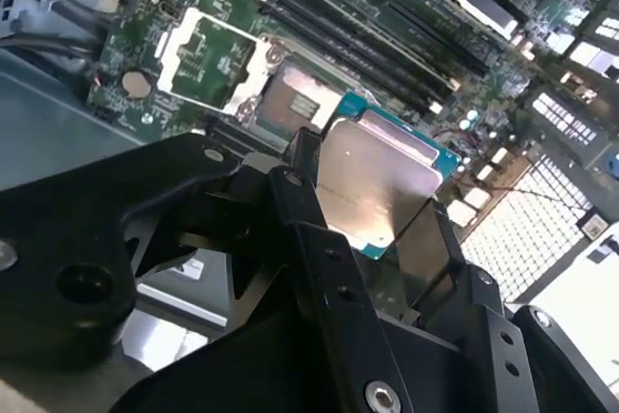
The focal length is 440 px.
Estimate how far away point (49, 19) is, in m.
0.321
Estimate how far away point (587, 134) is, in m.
0.261
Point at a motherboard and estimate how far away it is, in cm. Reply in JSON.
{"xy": [250, 32], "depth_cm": 31.2}
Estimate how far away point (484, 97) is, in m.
0.337
